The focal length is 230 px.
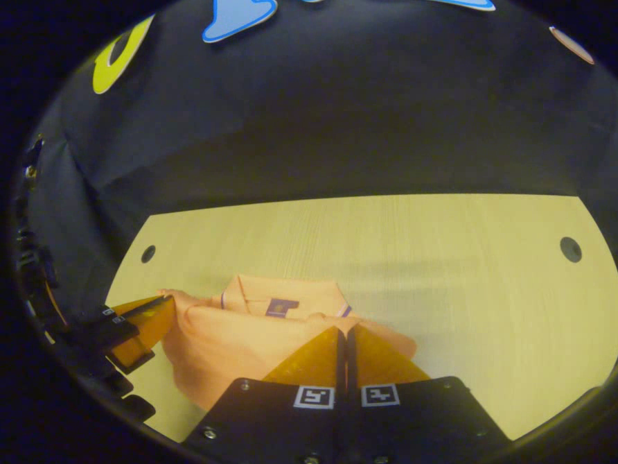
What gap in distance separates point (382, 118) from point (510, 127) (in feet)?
0.63

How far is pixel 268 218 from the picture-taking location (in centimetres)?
39.9

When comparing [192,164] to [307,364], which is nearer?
[307,364]

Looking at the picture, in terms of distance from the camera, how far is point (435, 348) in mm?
174

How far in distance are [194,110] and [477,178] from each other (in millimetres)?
482

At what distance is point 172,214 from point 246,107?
0.42 metres

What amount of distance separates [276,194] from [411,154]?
261mm

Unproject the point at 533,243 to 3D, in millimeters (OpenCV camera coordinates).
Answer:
(330, 19, 200)

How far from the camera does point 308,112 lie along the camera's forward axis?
0.837ft

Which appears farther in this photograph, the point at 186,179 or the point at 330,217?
the point at 186,179

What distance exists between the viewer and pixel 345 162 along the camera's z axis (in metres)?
0.32

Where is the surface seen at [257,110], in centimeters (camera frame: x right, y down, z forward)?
(-8.0, -19.0, 26.2)

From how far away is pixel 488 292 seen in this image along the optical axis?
19.2cm

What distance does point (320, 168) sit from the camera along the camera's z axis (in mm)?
346

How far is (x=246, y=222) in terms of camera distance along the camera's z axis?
408 mm

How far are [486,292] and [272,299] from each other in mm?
268

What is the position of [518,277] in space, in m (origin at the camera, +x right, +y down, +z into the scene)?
(0.266, 0.069, 0.183)

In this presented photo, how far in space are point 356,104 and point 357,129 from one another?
0.04 m

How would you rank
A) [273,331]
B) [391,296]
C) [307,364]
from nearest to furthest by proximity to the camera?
[307,364] → [273,331] → [391,296]

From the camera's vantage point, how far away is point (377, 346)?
0.11m

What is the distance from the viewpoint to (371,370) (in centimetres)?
8.2

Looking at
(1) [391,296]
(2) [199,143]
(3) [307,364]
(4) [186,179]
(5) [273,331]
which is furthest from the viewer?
(4) [186,179]

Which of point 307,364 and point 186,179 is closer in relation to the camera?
point 307,364
